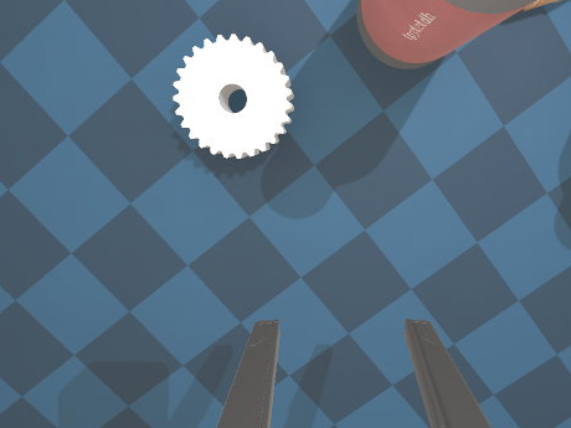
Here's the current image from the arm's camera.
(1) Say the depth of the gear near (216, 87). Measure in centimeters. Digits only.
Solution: 16.2
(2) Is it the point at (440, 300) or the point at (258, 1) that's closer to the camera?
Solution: point at (258, 1)
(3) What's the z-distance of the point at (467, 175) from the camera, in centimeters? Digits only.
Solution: 18.1
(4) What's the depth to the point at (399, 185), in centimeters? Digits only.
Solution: 18.5
